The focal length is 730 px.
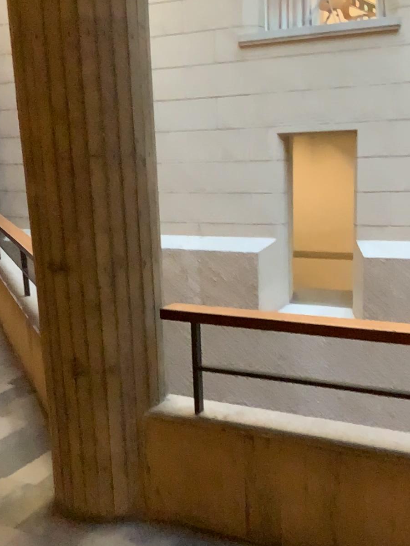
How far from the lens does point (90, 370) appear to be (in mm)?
2932

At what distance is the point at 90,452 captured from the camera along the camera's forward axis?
118 inches

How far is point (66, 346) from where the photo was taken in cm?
296

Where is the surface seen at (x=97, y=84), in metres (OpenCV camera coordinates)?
(-0.40, -0.70, 2.70)

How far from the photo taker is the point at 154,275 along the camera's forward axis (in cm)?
311

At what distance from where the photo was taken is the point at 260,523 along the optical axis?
2835 millimetres

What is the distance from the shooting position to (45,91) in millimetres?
2722

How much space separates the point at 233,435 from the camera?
2.86 m

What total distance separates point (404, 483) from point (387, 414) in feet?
0.80

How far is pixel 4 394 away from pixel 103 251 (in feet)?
6.79

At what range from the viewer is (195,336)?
9.78 ft

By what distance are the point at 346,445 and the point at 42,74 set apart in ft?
5.80

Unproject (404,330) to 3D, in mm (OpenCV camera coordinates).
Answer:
(684, 197, 2509)

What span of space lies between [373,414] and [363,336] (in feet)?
1.03

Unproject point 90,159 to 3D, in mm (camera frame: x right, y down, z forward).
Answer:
(-434, -428, 2749)

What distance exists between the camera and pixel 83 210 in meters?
2.80
